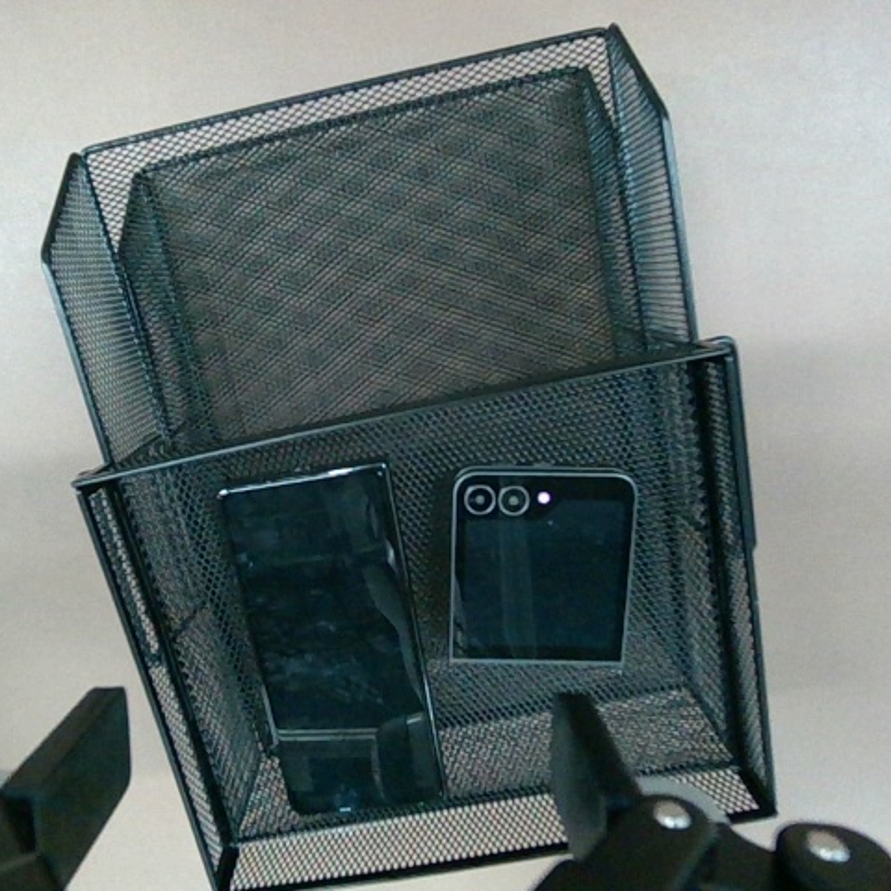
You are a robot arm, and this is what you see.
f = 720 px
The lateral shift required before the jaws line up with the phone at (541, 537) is 2.7 inches to the right.
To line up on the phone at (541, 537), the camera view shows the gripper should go up.
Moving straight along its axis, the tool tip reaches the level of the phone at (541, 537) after 4.6 inches.
